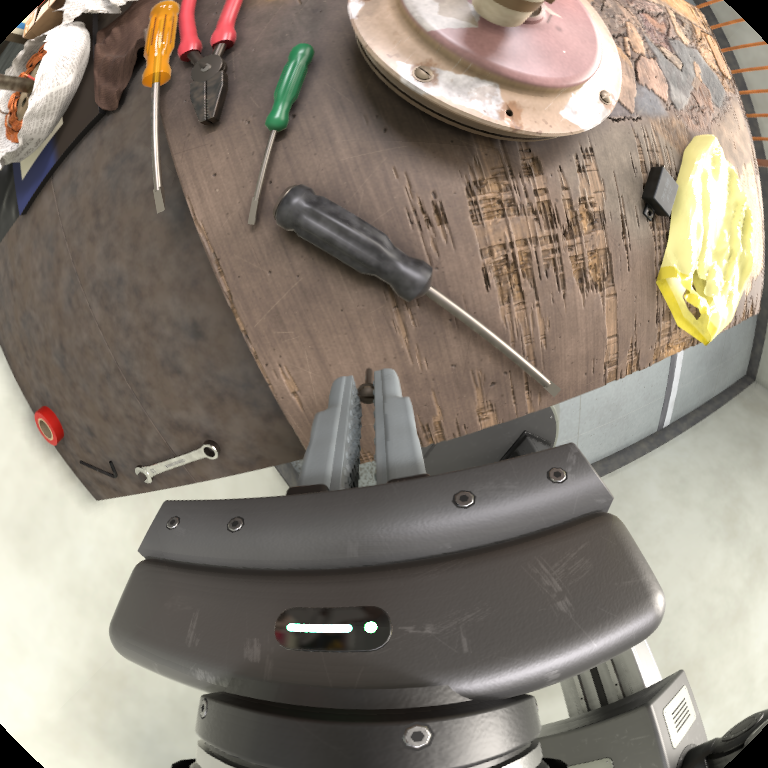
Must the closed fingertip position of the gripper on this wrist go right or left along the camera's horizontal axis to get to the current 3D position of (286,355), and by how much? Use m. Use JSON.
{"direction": "left", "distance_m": 0.064}

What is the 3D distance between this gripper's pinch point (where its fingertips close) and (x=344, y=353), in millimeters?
76

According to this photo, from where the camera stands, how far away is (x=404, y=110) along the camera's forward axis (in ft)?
0.468

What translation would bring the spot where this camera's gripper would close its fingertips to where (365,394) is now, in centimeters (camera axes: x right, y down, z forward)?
(-0.1, 0.2, -0.6)

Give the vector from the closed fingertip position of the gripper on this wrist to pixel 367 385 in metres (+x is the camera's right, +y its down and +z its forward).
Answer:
(0.000, -0.002, -0.004)

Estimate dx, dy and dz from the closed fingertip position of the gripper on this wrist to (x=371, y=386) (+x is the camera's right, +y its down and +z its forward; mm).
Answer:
(2, -2, -4)

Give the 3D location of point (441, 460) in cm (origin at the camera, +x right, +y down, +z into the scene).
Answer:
(17.0, 22.7, 88.6)

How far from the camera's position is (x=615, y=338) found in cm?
22.1

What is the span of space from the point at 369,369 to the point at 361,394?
2.7 centimetres

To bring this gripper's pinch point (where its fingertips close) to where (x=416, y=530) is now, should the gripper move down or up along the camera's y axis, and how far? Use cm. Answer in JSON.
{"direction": "down", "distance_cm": 2.4}

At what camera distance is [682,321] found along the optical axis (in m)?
0.211

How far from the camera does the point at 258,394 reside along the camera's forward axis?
0.271 metres

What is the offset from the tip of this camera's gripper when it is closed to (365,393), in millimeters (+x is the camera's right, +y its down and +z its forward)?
(-1, 1, -6)

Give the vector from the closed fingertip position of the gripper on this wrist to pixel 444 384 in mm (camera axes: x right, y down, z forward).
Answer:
(55, -3, 84)

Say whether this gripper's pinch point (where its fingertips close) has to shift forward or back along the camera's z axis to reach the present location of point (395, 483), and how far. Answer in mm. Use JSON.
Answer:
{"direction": "back", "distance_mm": 88}

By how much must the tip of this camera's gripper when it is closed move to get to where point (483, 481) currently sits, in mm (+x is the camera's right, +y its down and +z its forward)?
(29, 17, -93)

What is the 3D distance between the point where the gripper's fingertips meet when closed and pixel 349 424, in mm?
40

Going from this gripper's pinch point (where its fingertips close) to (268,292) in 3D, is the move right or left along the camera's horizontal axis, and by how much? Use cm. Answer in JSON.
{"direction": "left", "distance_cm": 7.2}
